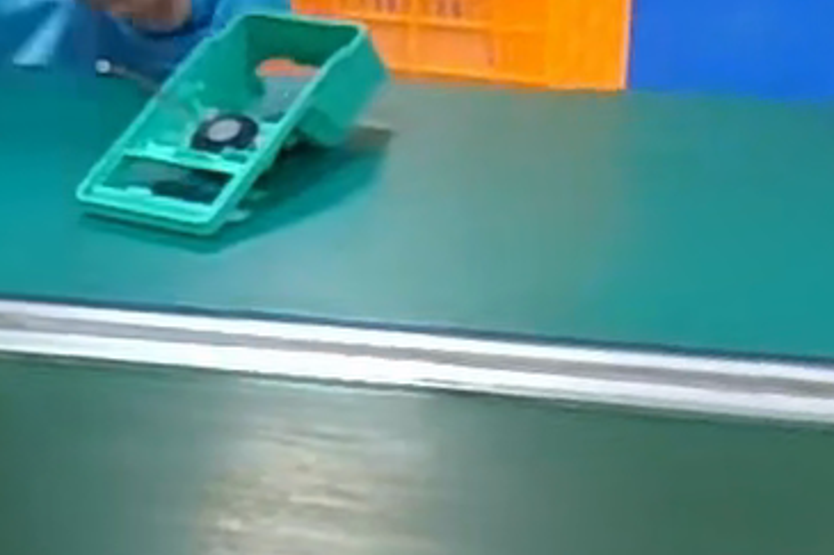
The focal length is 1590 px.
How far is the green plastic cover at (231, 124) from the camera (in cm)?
82.4
